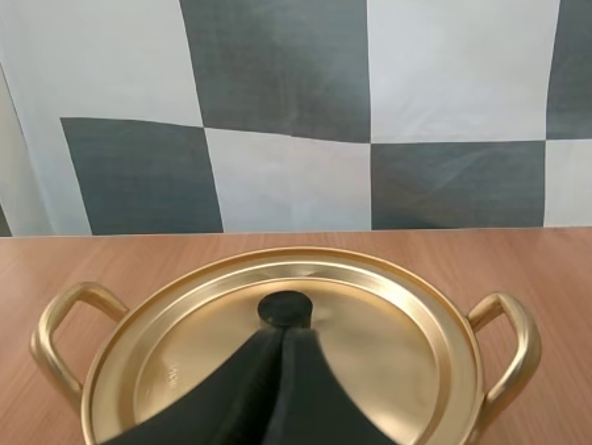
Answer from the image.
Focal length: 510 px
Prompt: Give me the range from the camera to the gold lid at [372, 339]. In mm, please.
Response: 249 millimetres.

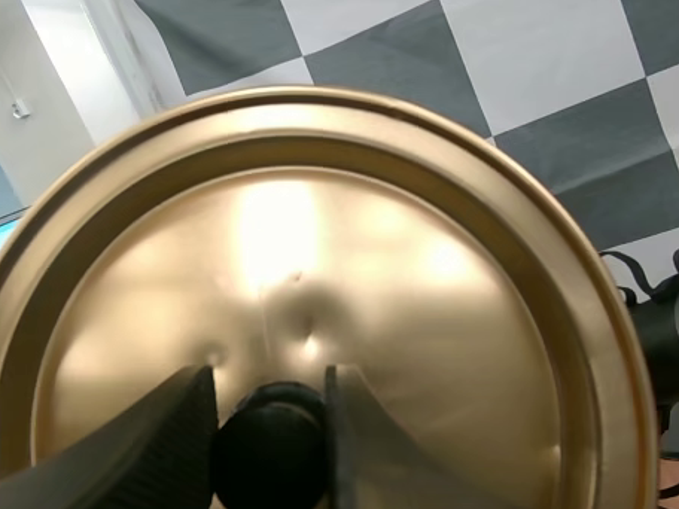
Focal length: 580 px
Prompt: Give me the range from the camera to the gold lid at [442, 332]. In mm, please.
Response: 152 millimetres.

